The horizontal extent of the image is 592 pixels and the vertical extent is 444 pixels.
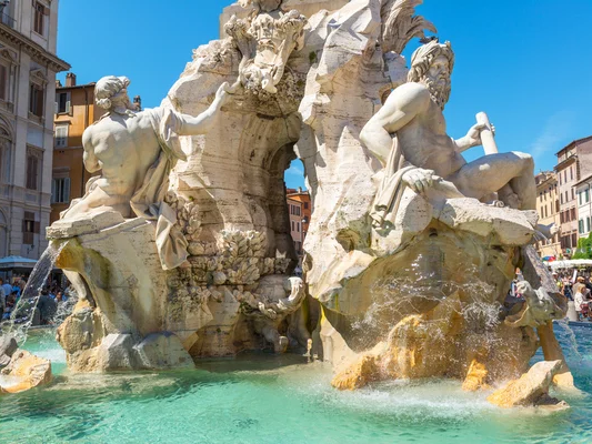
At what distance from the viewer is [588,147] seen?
4707cm

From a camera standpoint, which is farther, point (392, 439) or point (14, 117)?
point (14, 117)

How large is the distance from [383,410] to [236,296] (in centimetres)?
300

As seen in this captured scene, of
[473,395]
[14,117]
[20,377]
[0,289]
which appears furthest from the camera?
[14,117]

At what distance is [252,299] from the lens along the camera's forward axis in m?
7.21

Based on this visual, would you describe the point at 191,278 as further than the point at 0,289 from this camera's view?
No

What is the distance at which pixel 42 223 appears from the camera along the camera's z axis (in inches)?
1080

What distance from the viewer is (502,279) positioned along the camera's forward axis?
5.48 m

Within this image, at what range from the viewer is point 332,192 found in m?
6.71

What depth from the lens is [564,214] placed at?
5116 cm

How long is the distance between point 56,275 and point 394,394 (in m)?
21.7

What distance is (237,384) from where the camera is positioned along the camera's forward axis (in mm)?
5609

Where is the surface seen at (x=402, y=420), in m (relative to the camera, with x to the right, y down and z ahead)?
(0.76, 1.41, 4.28)

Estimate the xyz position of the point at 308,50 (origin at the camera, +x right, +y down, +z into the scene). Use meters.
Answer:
(0.15, -2.15, 7.50)

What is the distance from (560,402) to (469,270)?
1.34m

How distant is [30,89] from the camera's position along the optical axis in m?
27.5

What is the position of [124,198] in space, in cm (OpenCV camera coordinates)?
(-184, -26, 643)

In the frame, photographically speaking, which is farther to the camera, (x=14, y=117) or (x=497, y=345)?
(x=14, y=117)

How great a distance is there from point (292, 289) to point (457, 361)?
2374mm

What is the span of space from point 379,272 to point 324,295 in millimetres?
545

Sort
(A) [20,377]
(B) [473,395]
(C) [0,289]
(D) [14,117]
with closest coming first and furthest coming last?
(B) [473,395] → (A) [20,377] → (C) [0,289] → (D) [14,117]

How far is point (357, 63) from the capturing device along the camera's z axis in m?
6.99

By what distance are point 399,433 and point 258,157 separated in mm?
5001
